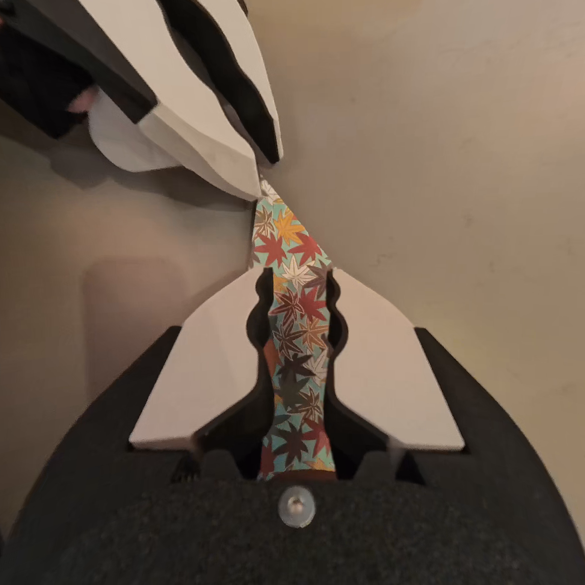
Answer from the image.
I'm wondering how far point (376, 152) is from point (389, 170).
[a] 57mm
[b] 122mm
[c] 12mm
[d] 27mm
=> c
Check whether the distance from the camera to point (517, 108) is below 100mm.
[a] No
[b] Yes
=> a
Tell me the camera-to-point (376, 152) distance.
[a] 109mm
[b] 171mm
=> b
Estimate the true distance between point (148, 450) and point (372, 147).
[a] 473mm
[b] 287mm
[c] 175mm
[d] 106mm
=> c
